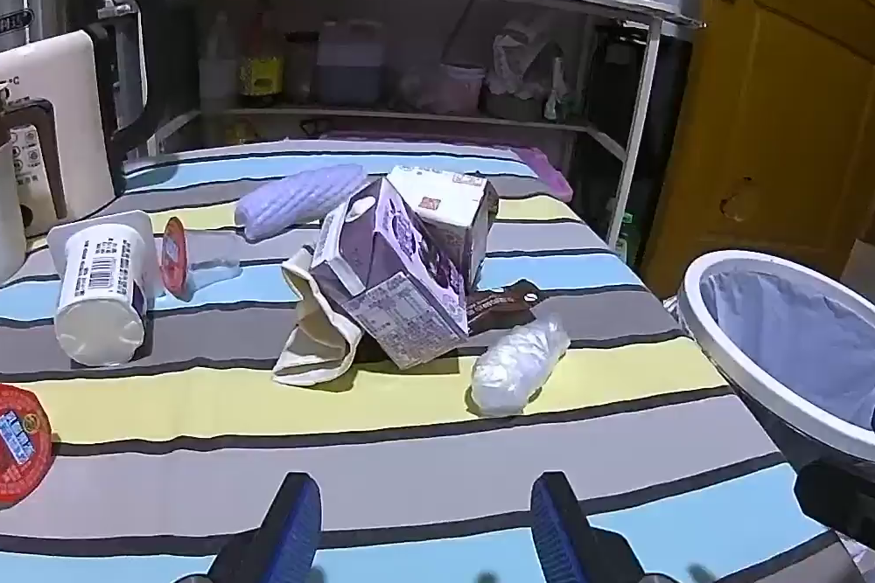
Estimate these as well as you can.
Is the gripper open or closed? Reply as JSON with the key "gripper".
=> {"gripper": "open"}
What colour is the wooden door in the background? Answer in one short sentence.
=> The door is a yellowish brown.
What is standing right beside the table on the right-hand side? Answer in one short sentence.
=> A bin with a white rim is next to the table.
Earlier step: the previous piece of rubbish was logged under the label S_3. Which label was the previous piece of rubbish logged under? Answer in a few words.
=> Label S_3
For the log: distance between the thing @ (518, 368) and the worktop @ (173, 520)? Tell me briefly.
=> Approximately 6 inches.
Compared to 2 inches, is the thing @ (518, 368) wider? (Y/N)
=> N
